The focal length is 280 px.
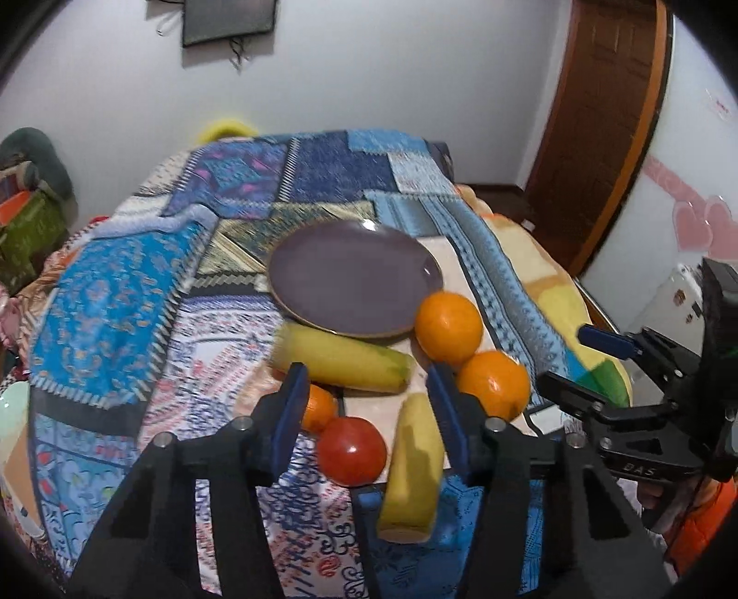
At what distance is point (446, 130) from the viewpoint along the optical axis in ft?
4.774

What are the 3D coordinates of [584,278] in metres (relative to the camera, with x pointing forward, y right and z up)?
(1.135, 1.084, 0.097)

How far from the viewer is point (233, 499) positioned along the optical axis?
48mm

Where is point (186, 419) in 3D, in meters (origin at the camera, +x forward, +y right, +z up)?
(0.182, -0.150, -0.100)

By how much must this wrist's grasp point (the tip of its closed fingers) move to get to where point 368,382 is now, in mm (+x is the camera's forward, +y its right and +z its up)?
(79, -1, -30)

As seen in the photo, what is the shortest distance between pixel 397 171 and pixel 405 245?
25.6 centimetres

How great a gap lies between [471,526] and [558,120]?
91.76 inches

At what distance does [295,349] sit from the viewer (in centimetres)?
18.8

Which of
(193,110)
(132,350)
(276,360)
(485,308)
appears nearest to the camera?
(276,360)

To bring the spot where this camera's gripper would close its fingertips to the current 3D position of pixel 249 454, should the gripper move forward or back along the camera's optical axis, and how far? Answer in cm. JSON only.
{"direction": "back", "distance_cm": 6.3}

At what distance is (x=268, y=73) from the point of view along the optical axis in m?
0.900

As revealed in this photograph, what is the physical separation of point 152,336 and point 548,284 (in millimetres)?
504

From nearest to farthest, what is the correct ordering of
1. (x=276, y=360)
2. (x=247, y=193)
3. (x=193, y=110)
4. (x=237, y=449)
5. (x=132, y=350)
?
(x=237, y=449), (x=276, y=360), (x=132, y=350), (x=247, y=193), (x=193, y=110)

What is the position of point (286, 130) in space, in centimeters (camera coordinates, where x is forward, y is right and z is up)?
(114.3, -39.6, 79.6)

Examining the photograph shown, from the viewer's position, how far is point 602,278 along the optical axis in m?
1.024

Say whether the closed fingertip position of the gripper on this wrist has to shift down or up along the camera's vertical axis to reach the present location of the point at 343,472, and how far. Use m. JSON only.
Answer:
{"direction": "down", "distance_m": 0.076}

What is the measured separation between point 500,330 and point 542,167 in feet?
6.977

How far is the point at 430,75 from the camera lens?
1.152 metres

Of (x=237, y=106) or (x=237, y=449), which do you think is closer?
(x=237, y=449)

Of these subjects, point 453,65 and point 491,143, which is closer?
point 453,65

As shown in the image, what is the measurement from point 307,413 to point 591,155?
217.5cm

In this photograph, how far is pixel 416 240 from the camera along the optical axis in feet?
1.185

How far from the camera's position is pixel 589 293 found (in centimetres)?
111.5

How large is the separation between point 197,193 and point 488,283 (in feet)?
1.461

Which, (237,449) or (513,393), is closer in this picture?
(237,449)

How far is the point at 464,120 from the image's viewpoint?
143.2 centimetres

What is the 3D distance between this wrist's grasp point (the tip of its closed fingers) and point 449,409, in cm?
4.9
